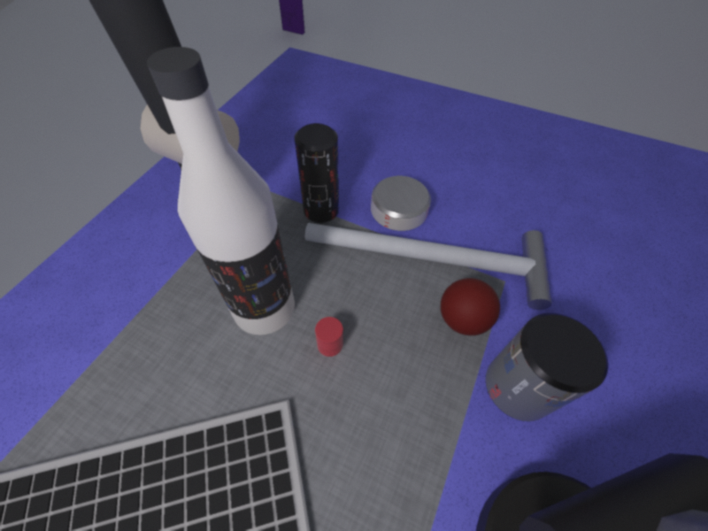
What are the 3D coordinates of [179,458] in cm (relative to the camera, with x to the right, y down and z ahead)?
(-16.5, 18.2, 35.3)

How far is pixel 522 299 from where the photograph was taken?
1.577 ft

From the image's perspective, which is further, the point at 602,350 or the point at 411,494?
the point at 411,494

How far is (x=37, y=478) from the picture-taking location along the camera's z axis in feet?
1.122

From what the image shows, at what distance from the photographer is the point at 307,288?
0.483m

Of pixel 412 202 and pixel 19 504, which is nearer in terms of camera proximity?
pixel 19 504

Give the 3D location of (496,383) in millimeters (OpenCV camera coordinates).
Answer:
(146, 121, 384)

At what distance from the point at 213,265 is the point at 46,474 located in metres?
0.248

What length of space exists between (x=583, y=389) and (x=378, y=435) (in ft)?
0.638

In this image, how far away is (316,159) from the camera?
44.9 centimetres

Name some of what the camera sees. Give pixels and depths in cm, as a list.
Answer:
- can [546,367]: 31.6 cm
- cylinder [329,336]: 40.0 cm
- bottle [224,200]: 28.0 cm
- ball [470,306]: 40.3 cm

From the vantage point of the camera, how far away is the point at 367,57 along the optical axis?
2.329 metres

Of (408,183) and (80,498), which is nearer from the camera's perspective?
(80,498)

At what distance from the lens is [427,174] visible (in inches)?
24.09

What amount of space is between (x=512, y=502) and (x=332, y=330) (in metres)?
0.224

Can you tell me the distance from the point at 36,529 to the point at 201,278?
27.8 centimetres

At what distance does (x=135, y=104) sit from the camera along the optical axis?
198.8 cm

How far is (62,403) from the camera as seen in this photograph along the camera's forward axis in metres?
0.396
